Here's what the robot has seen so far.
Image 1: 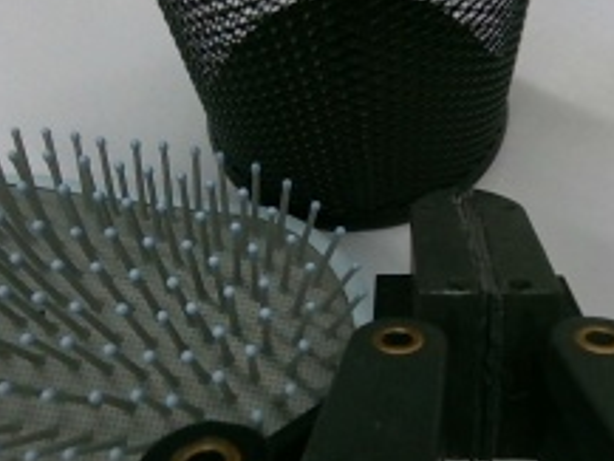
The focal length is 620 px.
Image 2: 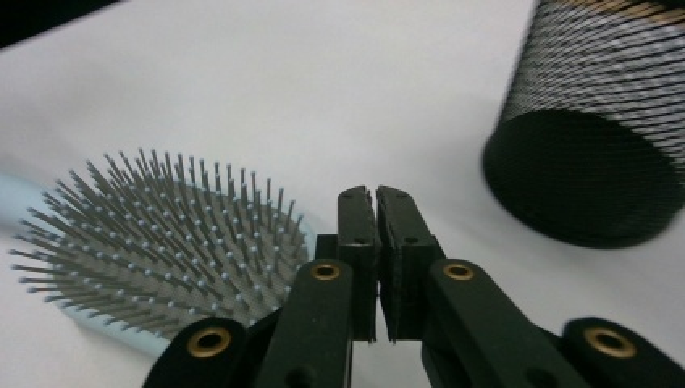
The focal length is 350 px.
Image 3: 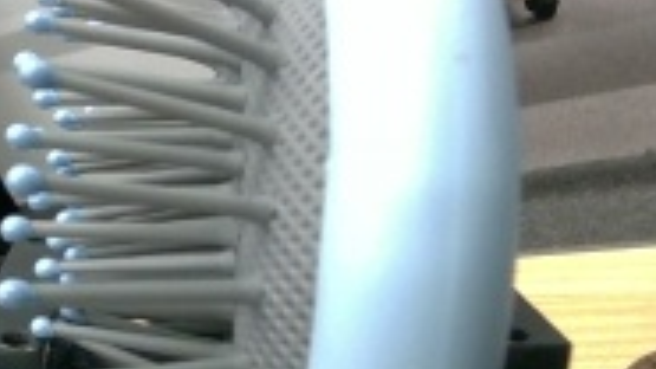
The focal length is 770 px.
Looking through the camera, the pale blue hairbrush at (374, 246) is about 6.6cm away.
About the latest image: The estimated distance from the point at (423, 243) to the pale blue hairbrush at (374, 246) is 0.4cm.
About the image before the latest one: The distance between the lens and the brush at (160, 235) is 11.9cm.
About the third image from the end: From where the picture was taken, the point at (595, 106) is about 16.5cm away.
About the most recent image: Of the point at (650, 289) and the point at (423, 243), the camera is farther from the point at (650, 289).
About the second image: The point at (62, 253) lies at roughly 11.4cm from the camera.
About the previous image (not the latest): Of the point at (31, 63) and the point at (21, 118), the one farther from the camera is the point at (31, 63).
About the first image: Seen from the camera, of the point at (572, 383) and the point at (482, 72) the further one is the point at (482, 72).
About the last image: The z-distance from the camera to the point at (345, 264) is 6.7cm.
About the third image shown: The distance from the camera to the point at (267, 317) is 7.4cm.
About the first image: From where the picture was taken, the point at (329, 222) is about 15.4cm away.
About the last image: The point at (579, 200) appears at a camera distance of 136.0cm.
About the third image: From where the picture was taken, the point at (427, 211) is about 6.5cm away.
